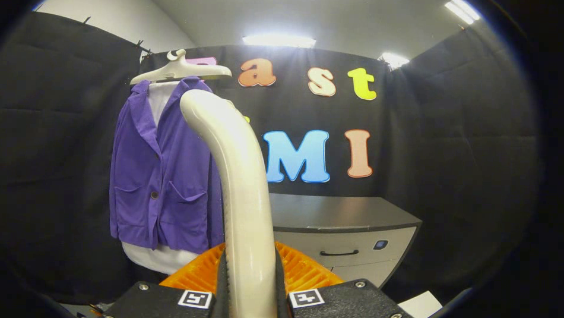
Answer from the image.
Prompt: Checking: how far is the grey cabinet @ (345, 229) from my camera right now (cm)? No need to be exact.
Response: It's roughly 46 cm from the lens.

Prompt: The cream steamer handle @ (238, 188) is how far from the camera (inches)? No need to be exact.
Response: Looks like 5 in.

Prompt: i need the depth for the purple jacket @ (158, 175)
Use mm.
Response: Approximately 452 mm.

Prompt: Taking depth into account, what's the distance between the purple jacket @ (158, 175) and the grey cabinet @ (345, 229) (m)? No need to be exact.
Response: About 0.53 m apart.

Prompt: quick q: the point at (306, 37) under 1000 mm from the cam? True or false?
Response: false

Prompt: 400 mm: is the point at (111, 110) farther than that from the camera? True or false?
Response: true

